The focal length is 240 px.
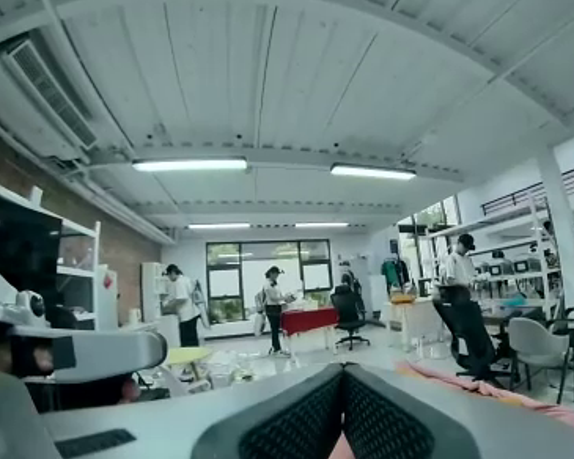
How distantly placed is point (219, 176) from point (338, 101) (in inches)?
84.55

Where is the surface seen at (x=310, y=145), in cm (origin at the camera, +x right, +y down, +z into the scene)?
(26.6, -105.2, 289.3)

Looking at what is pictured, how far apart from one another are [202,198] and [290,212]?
66.54 inches

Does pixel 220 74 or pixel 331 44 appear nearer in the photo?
pixel 331 44

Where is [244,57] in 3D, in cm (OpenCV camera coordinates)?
(-38.6, -133.3, 168.9)

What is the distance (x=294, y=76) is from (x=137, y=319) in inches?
168.22

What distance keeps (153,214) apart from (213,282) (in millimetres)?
2189

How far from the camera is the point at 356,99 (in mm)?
2094

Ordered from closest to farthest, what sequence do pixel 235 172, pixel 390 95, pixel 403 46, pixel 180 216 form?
pixel 403 46
pixel 390 95
pixel 235 172
pixel 180 216

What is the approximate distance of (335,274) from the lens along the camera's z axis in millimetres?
5591

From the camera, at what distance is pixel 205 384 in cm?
159.3

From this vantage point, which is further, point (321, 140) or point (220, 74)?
point (321, 140)

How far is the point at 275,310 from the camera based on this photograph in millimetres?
3965

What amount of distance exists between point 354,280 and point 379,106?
3.41m

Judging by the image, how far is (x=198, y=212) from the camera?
4.57 meters

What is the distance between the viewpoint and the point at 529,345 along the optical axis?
0.96 metres

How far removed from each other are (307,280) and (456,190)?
3909mm

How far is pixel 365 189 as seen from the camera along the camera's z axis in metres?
4.20

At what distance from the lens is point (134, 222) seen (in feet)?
13.84

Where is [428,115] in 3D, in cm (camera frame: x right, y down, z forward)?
(148.1, -130.0, 216.5)

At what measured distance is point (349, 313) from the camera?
400.2cm

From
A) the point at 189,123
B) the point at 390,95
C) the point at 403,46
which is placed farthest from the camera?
the point at 189,123

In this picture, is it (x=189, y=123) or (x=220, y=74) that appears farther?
(x=189, y=123)
